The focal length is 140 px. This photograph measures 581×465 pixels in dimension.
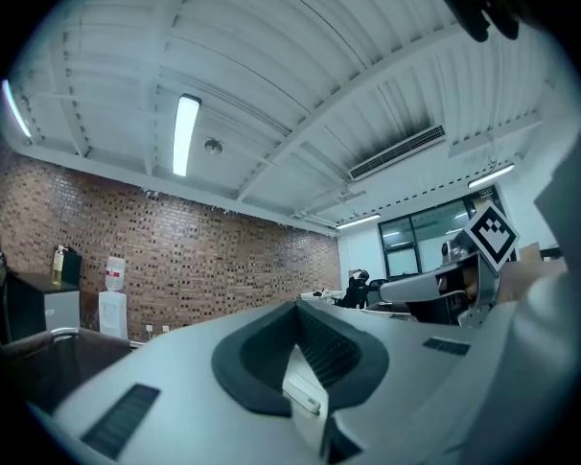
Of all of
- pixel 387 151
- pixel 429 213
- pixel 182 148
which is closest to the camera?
pixel 182 148

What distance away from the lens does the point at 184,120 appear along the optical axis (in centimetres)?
112.0

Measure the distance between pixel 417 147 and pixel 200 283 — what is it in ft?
14.548

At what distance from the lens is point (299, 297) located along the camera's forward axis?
4026mm

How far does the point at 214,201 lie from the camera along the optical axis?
3.077 meters

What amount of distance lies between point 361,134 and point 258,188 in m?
2.480

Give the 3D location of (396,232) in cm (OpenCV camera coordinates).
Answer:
(371.0, 2.4, 437.0)

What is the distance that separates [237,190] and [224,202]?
45.5cm

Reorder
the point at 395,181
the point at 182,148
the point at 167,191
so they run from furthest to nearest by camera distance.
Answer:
the point at 395,181 → the point at 167,191 → the point at 182,148

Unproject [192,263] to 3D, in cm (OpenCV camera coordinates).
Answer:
(-191.9, 60.8, 252.5)

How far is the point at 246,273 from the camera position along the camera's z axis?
126.58 inches

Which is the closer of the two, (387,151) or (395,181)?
(387,151)

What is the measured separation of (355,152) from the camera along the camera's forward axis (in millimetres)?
2296

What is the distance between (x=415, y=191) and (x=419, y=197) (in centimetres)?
46.4

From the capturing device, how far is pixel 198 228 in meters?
2.754

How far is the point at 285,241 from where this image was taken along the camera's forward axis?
4.176 metres

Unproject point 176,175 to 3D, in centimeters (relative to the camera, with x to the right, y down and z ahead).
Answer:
(-250.9, -121.7, 261.2)

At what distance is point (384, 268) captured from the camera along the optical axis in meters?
4.345

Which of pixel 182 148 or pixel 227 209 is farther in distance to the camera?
pixel 227 209

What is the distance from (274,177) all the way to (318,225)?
2.800m

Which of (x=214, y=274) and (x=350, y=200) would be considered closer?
(x=214, y=274)

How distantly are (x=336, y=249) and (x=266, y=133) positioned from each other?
4.922m

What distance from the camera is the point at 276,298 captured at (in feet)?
11.649
